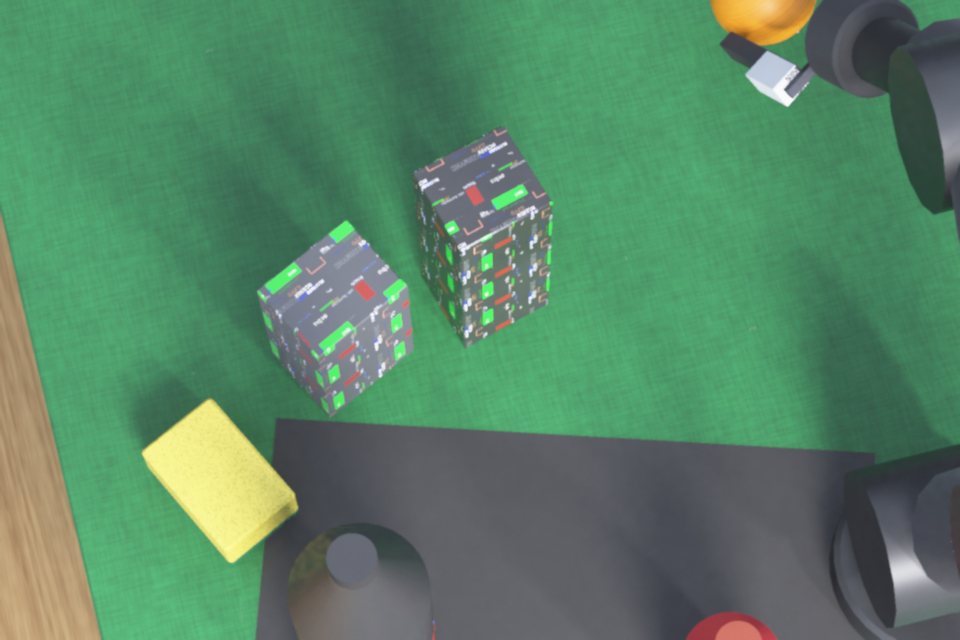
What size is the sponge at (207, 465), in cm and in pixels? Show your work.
Physical size ≈ 10.2 cm
Edge pixels: (174, 426), (268, 536)
Apparent size = √((268 - 174)² + (536 - 426)²) = 145 px
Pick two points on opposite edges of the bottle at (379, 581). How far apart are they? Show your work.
Physical size ≈ 8.6 cm
Edge pixels: (288, 581), (429, 581)
Apparent size = 429 - 288 = 141 px
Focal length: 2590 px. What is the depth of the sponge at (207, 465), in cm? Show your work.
Depth = focal length · physical size / apparent size = 2590 · 10.2 / 145 = 182.2 cm
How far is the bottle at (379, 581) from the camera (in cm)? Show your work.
Depth = focal length · physical size / apparent size = 2590 · 8.6 / 141 = 158.0 cm
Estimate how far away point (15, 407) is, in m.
2.635
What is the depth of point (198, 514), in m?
1.803
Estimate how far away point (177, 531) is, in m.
1.841
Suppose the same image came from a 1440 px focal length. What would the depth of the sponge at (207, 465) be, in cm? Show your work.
Depth = focal length · physical size / apparent size = 1440 · 10.2 / 145 = 101.3 cm
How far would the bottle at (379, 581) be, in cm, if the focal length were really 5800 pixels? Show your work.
Depth = focal length · physical size / apparent size = 5800 · 8.6 / 141 = 353.8 cm
